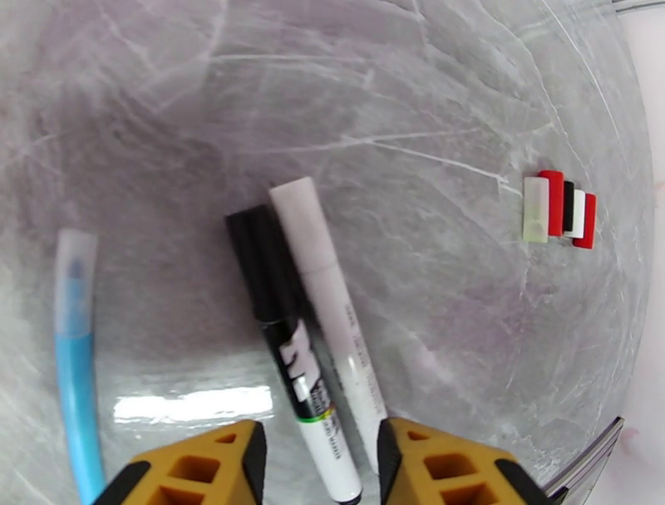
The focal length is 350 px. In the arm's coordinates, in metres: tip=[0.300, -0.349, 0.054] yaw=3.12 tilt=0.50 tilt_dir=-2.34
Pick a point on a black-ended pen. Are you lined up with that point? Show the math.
Black-ended pen: at (278, 324)
Where the gripper would land: (299, 385)
Gap right in the picture ≈ -0.007 m
Gap up in the picture ≈ 0.024 m
Picture right, in the arm's axes = (cos(yaw), sin(yaw)) = (cos(3.12), sin(3.12)) = (-1.000, 0.022)
Picture up, in the arm's axes = (-sin(yaw), cos(yaw)) = (-0.022, -1.000)
Move = gap right × picture right + gap up × picture up = -0.007 × (-1.000, 0.022) + 0.024 × (-0.022, -1.000) = (0.006, -0.024) m
Goal = tip + move = (0.300, -0.349) + (0.006, -0.024) = (0.306, -0.373) m
Length of the move = √(0.006² + (-0.024)²) = 0.025 m
Lined up (within 0.02 m)? 0.025 ≥ 0.02, so no
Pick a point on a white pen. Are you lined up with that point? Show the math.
White pen: at (328, 308)
Where the gripper would land: (299, 385)
Gap right in the picture ≈ 0.011 m
Gap up in the picture ≈ 0.028 m
Picture right, in the arm's axes = (cos(yaw), sin(yaw)) = (cos(3.12), sin(3.12)) = (-1.000, 0.022)
Picture up, in the arm's axes = (-sin(yaw), cos(yaw)) = (-0.022, -1.000)
Move = gap right × picture right + gap up × picture up = 0.011 × (-1.000, 0.022) + 0.028 × (-0.022, -1.000) = (-0.012, -0.028) m
Goal = tip + move = (0.300, -0.349) + (-0.012, -0.028) = (0.288, -0.377) m
Length of the move = √((-0.012)² + (-0.028)²) = 0.030 m
Lined up (within 0.02 m)? 0.030 ≥ 0.02, so no
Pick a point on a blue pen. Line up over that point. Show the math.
Blue pen: at (76, 366)
Where the gripper would land: (299, 385)
Gap right in the picture ≈ -0.083 m
Gap up in the picture ≈ 0.010 m
Picture right, in the arm's axes = (cos(yaw), sin(yaw)) = (cos(3.12), sin(3.12)) = (-1.000, 0.022)
Picture up, in the arm's axes = (-sin(yaw), cos(yaw)) = (-0.022, -1.000)
Move = gap right × picture right + gap up × picture up = -0.083 × (-1.000, 0.022) + 0.010 × (-0.022, -1.000) = (0.083, -0.012) m
Goal = tip + move = (0.300, -0.349) + (0.083, -0.012) = (0.383, -0.361) m
Length of the move = √(0.083² + (-0.012)²) = 0.084 m
Lined up before the move (within 0.02 m)? 0.084 ≥ 0.02, so no
